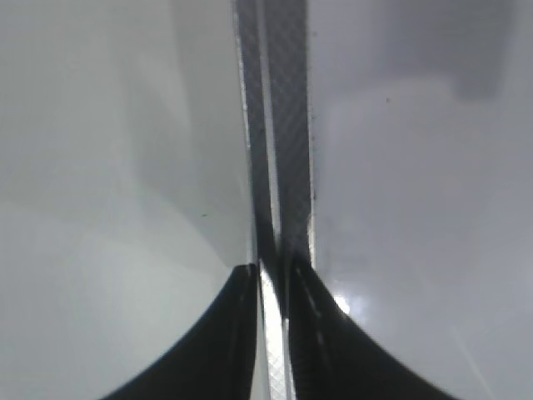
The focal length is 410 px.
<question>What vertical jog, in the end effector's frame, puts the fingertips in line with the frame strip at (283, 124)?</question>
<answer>5.1 cm up</answer>
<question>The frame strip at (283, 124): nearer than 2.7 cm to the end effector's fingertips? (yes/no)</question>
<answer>no</answer>
